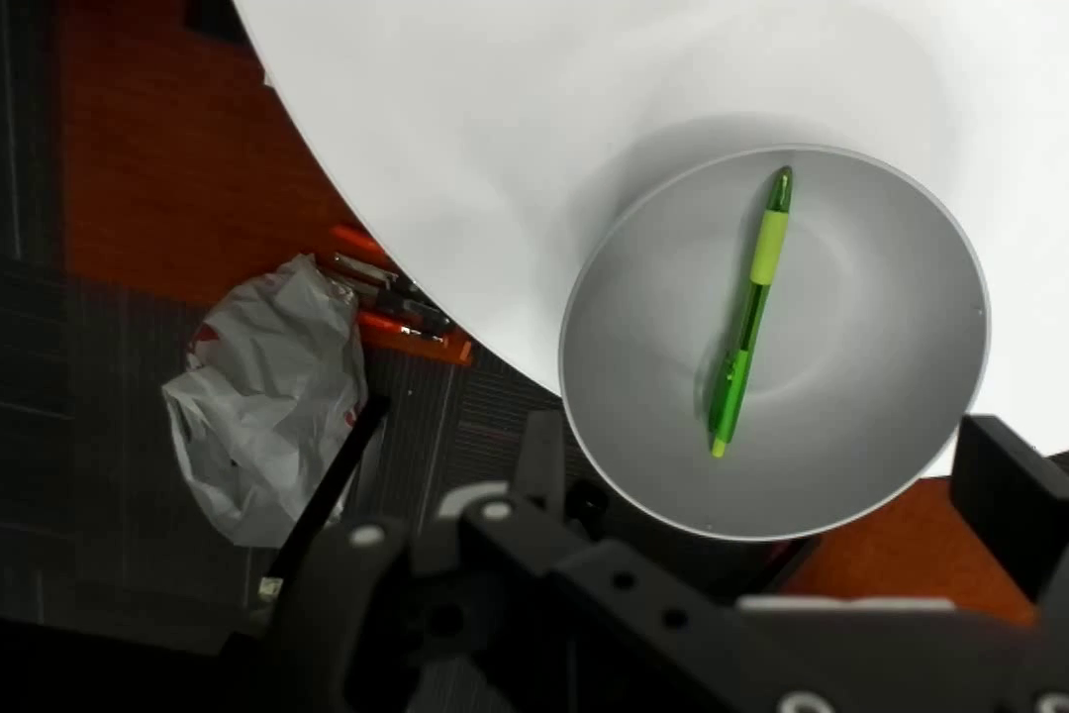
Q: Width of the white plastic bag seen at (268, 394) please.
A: approx. 9.4 inches
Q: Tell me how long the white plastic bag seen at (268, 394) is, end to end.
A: approx. 13.6 inches
